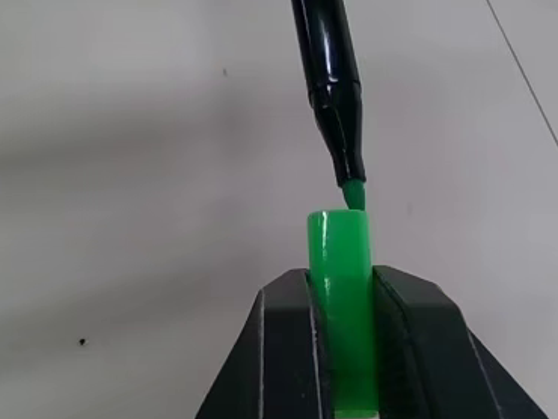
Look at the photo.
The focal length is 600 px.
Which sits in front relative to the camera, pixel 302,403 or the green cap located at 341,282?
Pixel 302,403
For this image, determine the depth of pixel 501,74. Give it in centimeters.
26.9 cm
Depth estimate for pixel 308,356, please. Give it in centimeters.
7.0 cm
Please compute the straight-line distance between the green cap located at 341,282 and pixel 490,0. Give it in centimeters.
23.7 cm
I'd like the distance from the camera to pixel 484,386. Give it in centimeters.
6.7 cm
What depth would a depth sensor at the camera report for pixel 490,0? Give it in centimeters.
28.7 cm
